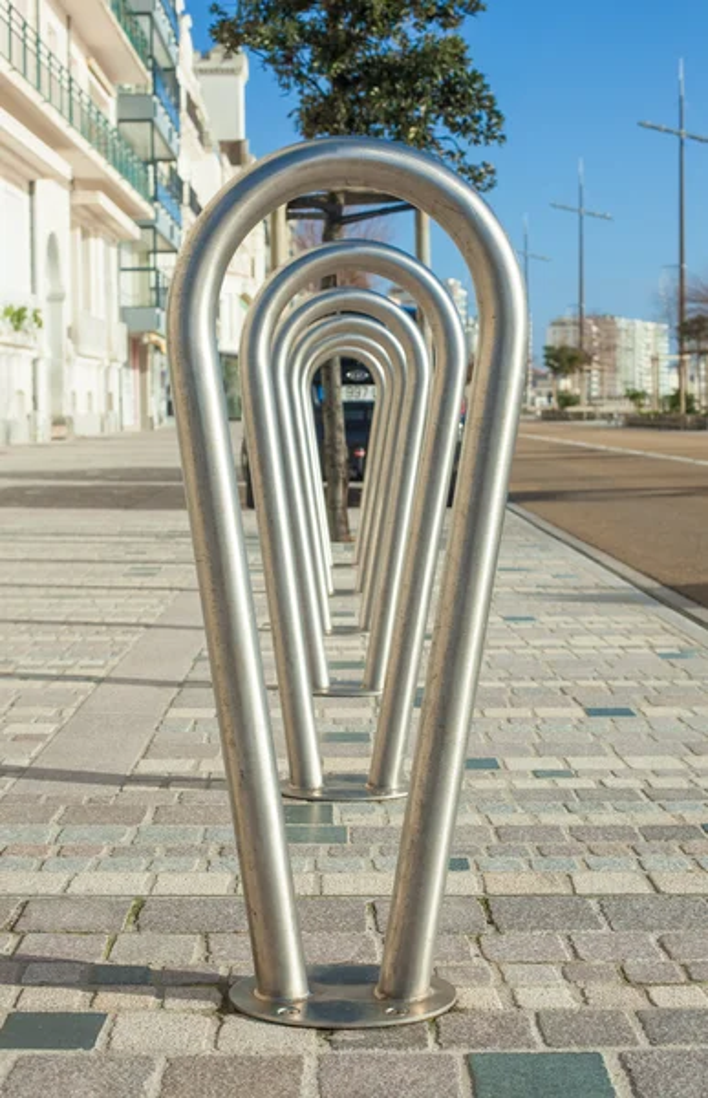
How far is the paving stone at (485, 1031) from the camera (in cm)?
313.7
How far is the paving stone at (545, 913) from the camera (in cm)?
384.6
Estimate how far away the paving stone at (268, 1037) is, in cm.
309.9
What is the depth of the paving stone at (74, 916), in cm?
381.6
